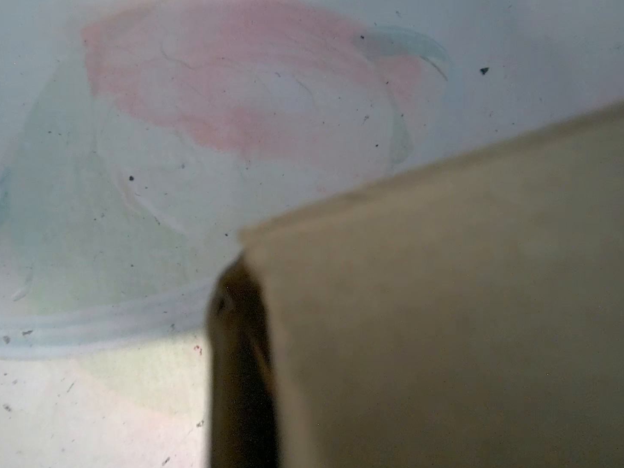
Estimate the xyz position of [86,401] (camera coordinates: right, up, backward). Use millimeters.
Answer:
(-108, -75, -124)

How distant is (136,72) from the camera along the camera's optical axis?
137 millimetres

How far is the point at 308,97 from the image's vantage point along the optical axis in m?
0.153

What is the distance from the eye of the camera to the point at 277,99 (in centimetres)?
15.0

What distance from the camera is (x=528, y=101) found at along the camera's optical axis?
0.178m

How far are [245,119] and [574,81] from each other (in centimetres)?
18.9

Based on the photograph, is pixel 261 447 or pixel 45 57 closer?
pixel 261 447

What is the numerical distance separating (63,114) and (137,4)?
0.200ft

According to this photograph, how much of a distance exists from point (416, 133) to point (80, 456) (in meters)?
0.226

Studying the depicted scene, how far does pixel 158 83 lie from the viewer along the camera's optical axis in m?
0.139

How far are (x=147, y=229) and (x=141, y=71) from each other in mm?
72

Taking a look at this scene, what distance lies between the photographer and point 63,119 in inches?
5.09

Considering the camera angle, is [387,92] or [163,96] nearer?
[163,96]

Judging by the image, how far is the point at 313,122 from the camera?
6.02 inches

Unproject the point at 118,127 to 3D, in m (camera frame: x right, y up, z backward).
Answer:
(-0.094, 0.048, -0.134)

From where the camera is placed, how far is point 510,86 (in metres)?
0.177

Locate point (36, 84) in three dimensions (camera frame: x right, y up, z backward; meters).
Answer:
(-0.129, 0.065, -0.128)

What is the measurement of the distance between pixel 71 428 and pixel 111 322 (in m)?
0.050

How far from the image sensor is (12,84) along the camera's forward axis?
126 millimetres

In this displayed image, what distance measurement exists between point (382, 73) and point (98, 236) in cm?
16.3
